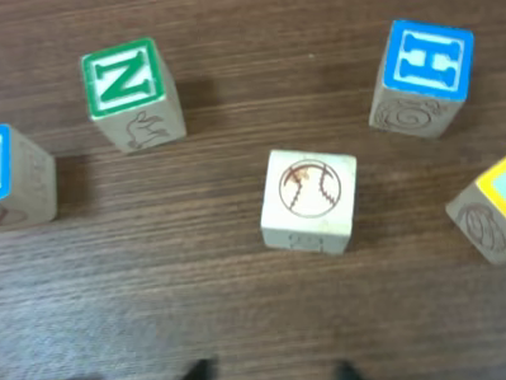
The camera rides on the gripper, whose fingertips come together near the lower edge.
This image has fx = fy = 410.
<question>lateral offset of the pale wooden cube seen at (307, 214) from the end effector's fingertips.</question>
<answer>Right by 11 millimeters.</answer>
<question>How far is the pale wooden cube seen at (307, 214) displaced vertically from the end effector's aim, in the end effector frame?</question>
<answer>Up by 17 millimeters.</answer>
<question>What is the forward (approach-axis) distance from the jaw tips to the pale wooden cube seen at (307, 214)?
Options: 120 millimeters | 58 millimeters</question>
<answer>58 millimeters</answer>
